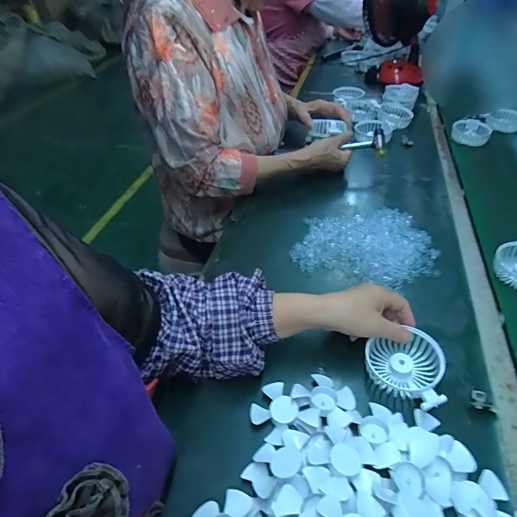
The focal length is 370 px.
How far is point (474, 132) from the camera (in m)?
0.90
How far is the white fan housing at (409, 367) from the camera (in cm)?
44.2
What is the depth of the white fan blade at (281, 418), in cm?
40.6
